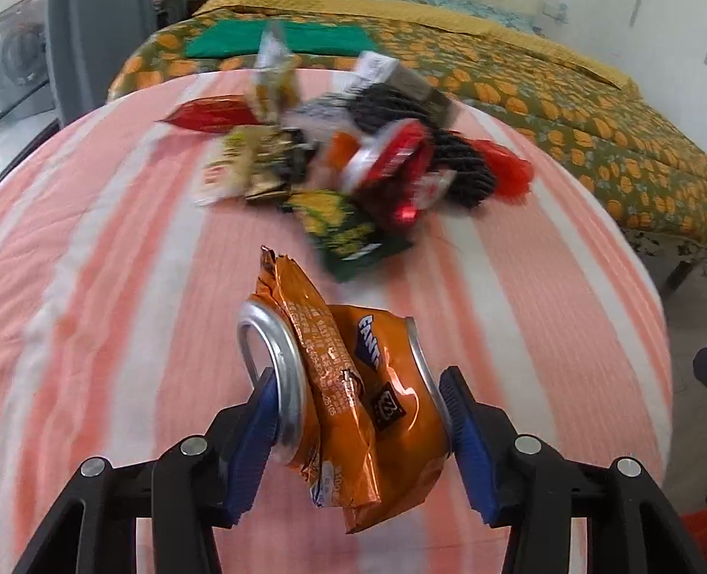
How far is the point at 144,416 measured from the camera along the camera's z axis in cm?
13.8

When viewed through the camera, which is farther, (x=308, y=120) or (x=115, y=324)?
(x=308, y=120)

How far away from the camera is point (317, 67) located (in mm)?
485

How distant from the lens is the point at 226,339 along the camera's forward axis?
172 millimetres

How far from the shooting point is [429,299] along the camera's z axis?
20.6 centimetres

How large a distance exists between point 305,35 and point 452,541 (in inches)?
30.57

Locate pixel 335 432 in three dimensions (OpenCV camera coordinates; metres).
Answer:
(-0.005, 0.041, 0.097)

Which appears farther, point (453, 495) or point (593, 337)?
point (593, 337)

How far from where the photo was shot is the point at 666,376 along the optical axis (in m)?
0.186

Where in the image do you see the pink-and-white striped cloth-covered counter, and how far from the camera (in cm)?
(70, 309), 16.7 cm

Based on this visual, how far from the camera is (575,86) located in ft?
2.478

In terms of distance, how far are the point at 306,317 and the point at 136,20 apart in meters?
2.017

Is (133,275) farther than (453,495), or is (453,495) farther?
(133,275)

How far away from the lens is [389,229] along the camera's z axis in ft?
0.707

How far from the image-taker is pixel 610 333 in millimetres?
206

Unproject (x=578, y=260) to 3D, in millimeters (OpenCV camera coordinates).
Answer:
(183, -22, 253)

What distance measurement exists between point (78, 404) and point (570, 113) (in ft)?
2.624

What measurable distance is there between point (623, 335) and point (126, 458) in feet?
1.014
